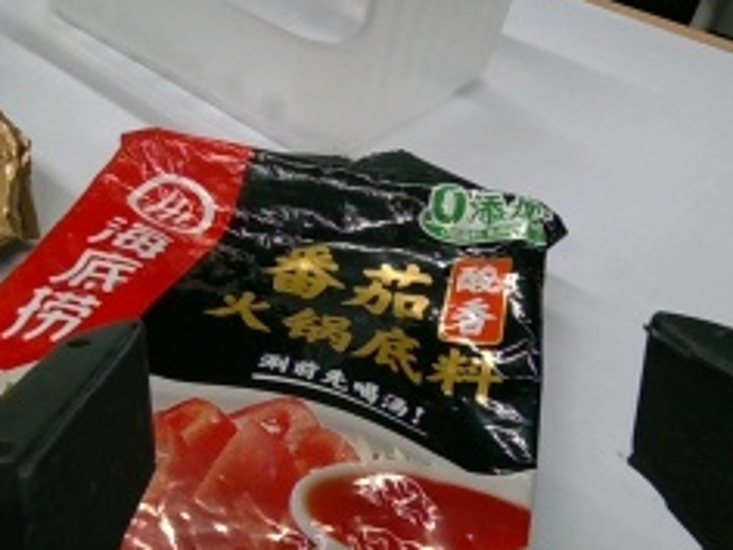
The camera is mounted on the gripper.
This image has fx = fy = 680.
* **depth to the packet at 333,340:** 170 millimetres.
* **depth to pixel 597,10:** 440 millimetres.
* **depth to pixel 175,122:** 292 millimetres.
